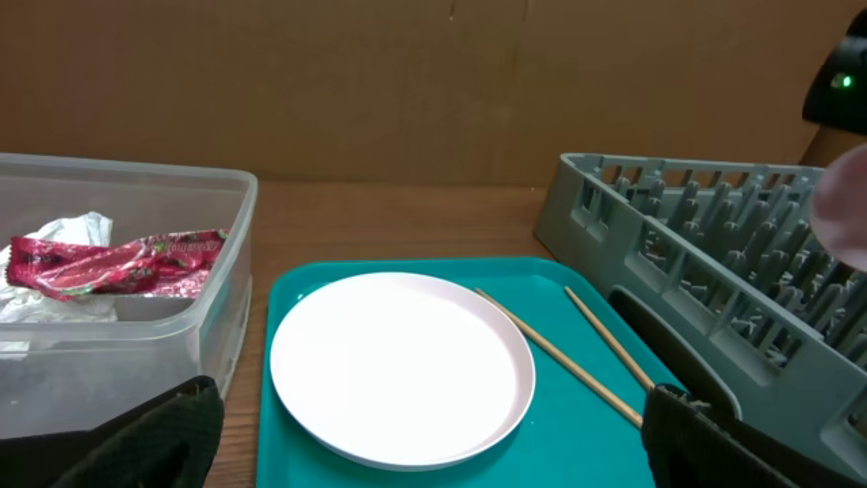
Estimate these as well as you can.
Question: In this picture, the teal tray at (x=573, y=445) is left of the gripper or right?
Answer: Right.

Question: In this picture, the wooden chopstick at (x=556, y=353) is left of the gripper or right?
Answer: Right.

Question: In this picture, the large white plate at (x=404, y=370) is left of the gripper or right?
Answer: Left.

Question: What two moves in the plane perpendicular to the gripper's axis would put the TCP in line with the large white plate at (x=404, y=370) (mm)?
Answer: 22 millimetres left, then 151 millimetres down.

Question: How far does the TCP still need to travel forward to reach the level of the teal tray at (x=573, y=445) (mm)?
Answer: Approximately 133 millimetres.

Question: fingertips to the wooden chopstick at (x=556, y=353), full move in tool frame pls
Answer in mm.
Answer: 100 millimetres right, then 165 millimetres down, then 215 millimetres forward.

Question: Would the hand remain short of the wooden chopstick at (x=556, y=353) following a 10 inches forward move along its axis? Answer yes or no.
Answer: No.

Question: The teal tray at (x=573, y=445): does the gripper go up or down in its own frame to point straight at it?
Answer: Down.

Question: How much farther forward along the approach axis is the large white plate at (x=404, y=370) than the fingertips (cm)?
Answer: Approximately 17.8 centimetres.

